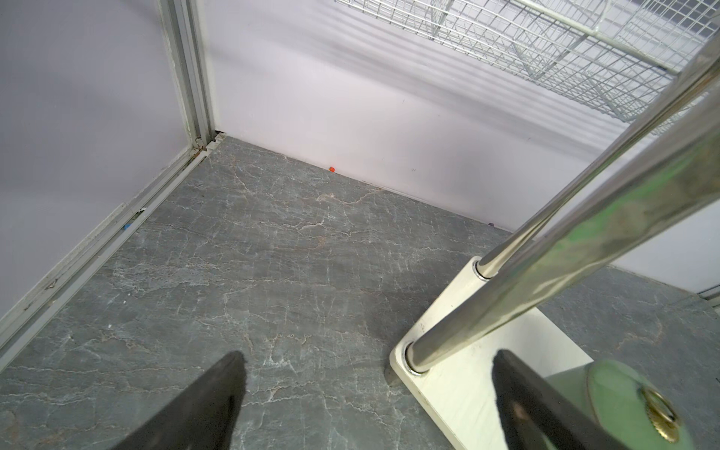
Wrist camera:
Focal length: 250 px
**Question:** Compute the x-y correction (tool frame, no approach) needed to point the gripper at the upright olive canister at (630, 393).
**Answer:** 19.5cm to the right, then 9.9cm down

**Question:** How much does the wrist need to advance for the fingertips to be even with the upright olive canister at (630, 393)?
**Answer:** 4.8cm

